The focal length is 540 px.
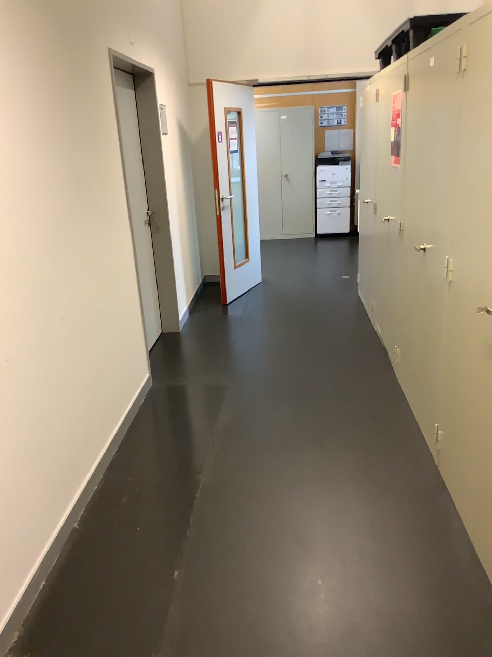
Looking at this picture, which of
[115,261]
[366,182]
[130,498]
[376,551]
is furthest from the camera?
[366,182]

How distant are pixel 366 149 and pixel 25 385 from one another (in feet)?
11.0

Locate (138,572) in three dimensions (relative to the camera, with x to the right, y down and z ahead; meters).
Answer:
(-0.40, 0.94, 2.04)

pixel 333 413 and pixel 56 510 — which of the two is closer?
pixel 56 510

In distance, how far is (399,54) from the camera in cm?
344

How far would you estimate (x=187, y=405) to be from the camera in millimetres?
3291

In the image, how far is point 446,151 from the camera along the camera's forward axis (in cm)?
223

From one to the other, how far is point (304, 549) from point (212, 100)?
398 cm

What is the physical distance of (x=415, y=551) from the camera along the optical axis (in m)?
2.06

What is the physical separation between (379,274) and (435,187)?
176 centimetres

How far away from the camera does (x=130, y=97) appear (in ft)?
12.9

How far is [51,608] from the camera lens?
6.26ft

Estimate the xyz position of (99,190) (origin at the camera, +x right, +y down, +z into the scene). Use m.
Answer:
(-0.75, -0.68, 2.81)

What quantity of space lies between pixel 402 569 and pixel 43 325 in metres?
1.61

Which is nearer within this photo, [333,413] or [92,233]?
[92,233]

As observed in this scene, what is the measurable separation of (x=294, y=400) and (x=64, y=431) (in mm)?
1473

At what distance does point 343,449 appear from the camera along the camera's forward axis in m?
2.76

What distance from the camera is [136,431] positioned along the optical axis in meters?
3.03

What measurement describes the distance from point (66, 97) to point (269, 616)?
220 centimetres

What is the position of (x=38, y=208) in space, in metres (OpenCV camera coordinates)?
(-0.78, -0.43, 2.05)

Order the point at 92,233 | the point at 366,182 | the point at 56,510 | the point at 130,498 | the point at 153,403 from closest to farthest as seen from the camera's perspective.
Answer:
the point at 56,510, the point at 130,498, the point at 92,233, the point at 153,403, the point at 366,182

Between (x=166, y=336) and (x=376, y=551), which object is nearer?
(x=376, y=551)

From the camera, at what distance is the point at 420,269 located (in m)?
2.73
